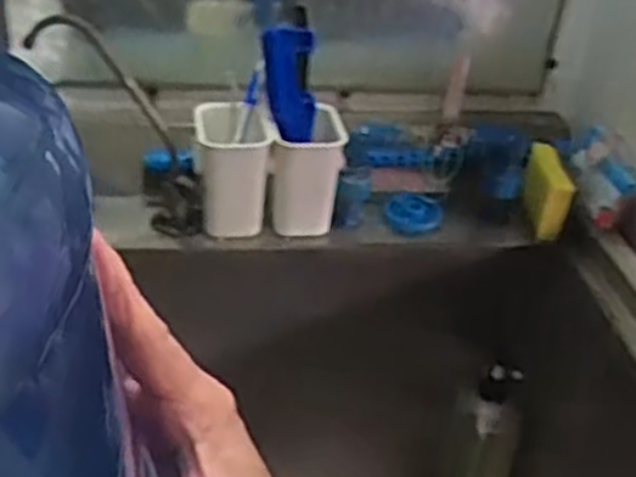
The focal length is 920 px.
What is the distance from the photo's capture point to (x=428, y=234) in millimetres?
967

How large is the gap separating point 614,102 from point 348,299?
0.40m

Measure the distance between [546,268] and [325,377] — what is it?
26.9 centimetres

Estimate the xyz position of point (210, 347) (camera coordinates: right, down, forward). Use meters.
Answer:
(-0.116, 0.118, 0.998)

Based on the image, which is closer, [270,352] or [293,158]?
[293,158]

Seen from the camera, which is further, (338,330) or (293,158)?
(338,330)

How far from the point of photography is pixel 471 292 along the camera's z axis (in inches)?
38.56

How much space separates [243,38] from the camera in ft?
3.34

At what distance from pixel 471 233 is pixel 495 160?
8.0cm

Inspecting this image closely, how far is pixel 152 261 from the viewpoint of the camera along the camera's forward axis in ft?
3.02

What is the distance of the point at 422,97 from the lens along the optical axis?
105.7 cm

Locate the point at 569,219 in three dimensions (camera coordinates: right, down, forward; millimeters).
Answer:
(256, -20, 954)

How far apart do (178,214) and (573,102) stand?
48.4 cm

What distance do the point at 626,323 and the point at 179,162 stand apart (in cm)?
45.5

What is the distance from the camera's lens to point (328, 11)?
1.00 m

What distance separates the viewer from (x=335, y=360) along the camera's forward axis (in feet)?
3.35

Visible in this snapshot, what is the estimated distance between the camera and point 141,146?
2.981ft

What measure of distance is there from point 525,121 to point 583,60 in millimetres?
100

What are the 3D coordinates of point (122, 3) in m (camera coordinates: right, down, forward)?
(-0.215, -0.259, 0.995)

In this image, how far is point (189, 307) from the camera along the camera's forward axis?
3.166 ft

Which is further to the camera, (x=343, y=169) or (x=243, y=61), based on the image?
(x=243, y=61)
